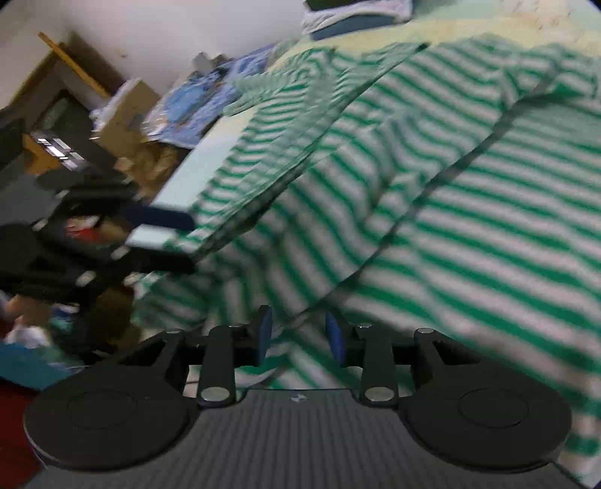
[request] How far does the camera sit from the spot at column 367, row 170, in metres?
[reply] Estimated at 0.179 metres.
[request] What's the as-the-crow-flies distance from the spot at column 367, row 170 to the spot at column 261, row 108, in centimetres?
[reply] Approximately 28.4 centimetres.
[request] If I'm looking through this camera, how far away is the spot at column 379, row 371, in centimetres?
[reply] Roughly 6.7 centimetres from the viewpoint.
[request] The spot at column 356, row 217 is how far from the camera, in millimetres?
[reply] 176 millimetres, roughly.
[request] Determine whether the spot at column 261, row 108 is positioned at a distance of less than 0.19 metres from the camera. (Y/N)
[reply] N
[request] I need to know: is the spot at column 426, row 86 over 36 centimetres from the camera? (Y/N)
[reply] N
